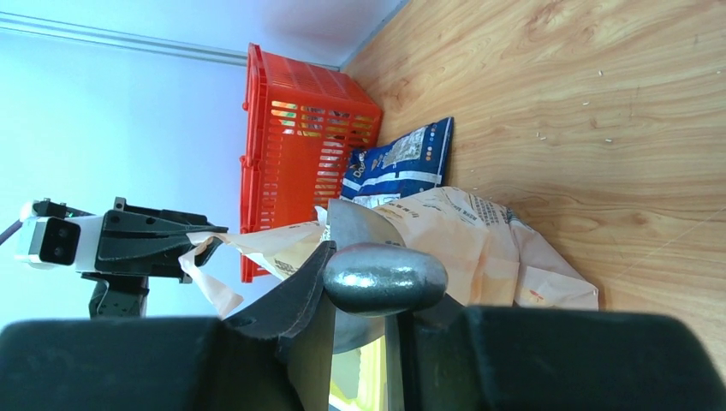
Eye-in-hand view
1. How far off is the spot at <636, 136> from whoever took this picture?
Options: 70 millimetres | 135 millimetres | 261 millimetres
261 millimetres
2. Which one is deeper in the image, the spot at <137, 294> or the spot at <272, 301>?
Options: the spot at <272, 301> | the spot at <137, 294>
the spot at <137, 294>
3. Estimate the camera's range to the spot at <66, 125>.
Options: 881 millimetres | 498 millimetres | 1559 millimetres | 282 millimetres
881 millimetres
4. Depth reading at the spot at <706, 265>?
Options: 449 millimetres | 109 millimetres | 221 millimetres | 914 millimetres
221 millimetres
5. From the camera's point of view, is the spot at <325, 32> more than 1900 millimetres away?
Options: No | Yes
No
6. depth of the spot at <652, 279>
Options: 501 millimetres | 61 millimetres | 249 millimetres | 123 millimetres
249 millimetres
7. The spot at <706, 265> is how far from the spot at <272, 301>?
Options: 269 millimetres | 100 millimetres | 164 millimetres
269 millimetres
8. I need the actual distance from the spot at <652, 279> to the spot at <325, 32>, not the on-screen one.
Options: 1351 millimetres | 458 millimetres | 267 millimetres | 787 millimetres
787 millimetres
